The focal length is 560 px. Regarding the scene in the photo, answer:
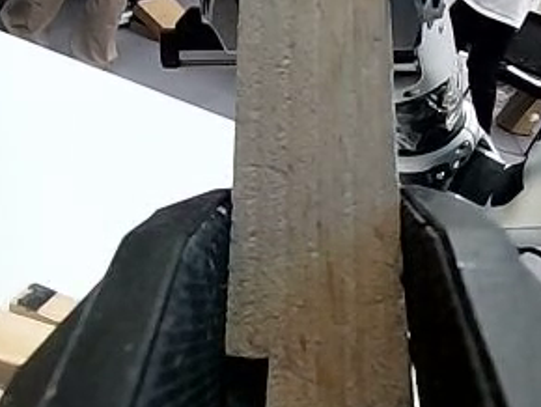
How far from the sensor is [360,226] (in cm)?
9.1

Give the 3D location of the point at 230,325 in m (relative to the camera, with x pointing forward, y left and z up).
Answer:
(0.088, 0.006, -0.019)

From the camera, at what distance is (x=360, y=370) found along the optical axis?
3.32 inches

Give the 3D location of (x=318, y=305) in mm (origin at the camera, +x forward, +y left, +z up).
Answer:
(88, -7, -16)

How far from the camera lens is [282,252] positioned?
91 millimetres

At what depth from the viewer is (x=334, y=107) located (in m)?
0.098

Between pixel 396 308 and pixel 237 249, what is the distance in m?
0.026

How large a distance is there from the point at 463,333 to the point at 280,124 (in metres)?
0.050

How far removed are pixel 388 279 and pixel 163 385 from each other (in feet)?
0.132

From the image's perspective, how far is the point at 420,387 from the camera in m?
0.079

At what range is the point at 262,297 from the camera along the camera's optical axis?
89 mm

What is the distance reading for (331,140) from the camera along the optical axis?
96 millimetres

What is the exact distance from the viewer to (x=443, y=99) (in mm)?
362

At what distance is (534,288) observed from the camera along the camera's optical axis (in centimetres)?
6.5

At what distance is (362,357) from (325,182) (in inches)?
1.11

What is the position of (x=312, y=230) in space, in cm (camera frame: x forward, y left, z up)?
(9.1, -0.7, -0.4)
